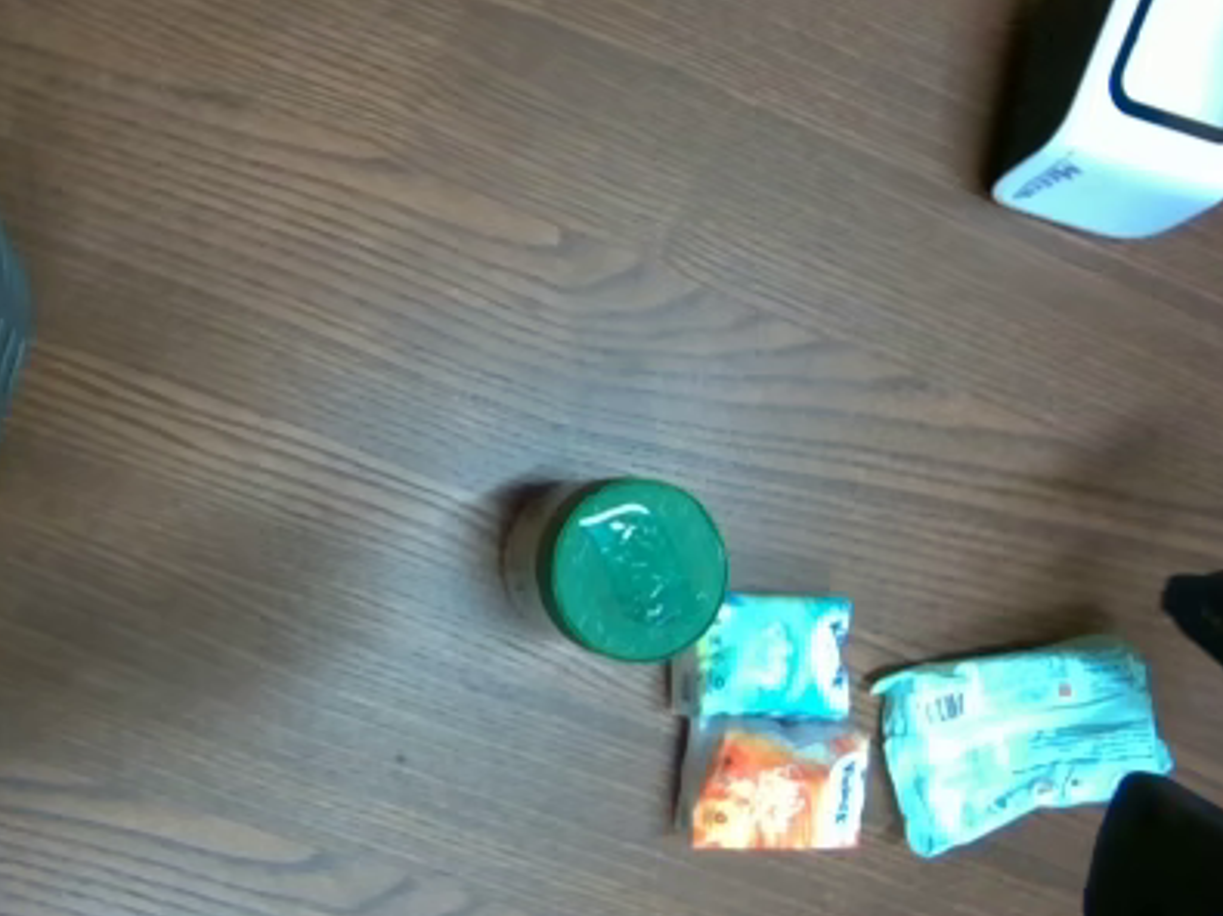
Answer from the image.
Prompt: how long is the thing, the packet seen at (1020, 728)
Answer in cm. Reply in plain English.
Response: Best guess, 12.4cm.

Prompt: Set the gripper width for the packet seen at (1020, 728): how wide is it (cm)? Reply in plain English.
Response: 6.7cm

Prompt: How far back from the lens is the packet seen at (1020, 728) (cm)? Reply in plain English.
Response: Approximately 44.0cm.

